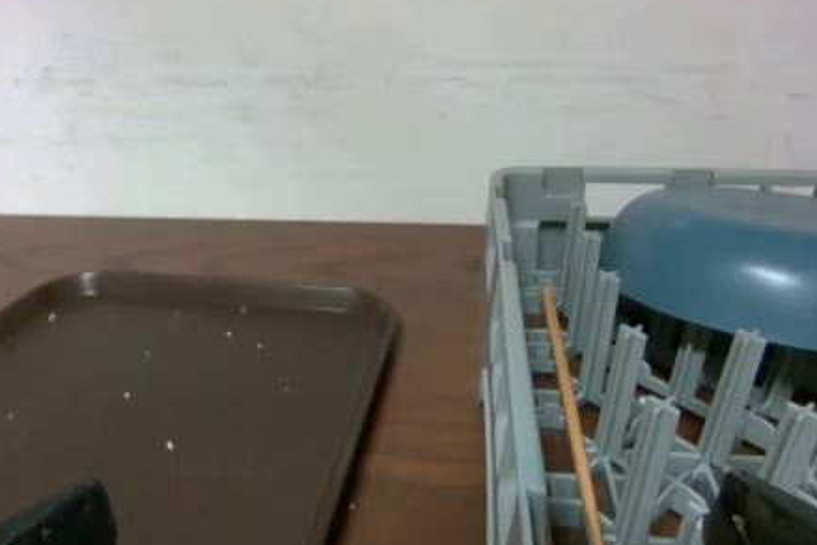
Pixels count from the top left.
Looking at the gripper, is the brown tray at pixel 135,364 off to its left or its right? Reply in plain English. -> The brown tray? left.
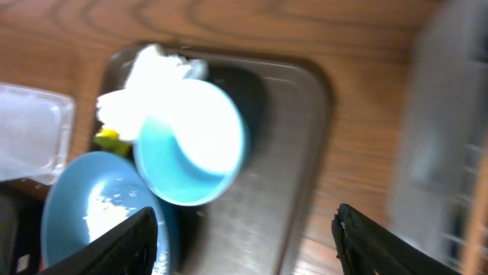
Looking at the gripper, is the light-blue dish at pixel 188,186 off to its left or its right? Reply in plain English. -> The light-blue dish at pixel 188,186? left.
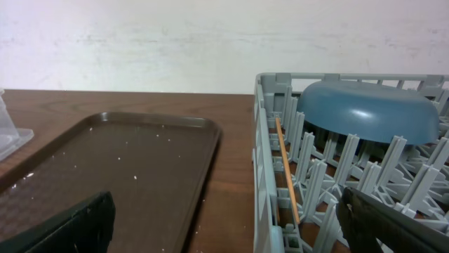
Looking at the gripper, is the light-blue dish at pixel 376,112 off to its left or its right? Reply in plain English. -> The light-blue dish? right.
